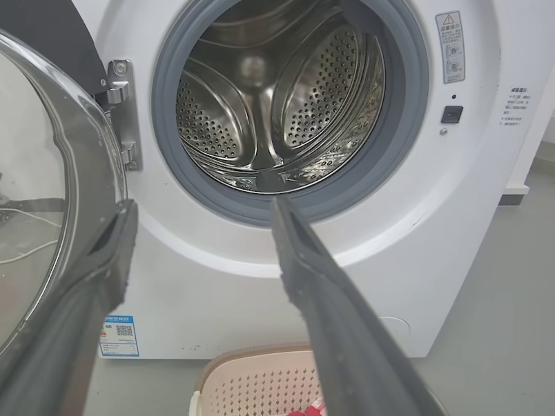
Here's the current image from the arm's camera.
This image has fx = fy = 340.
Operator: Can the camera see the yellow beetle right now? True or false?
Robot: False
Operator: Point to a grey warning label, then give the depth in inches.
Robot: (449,47), 16.6 in
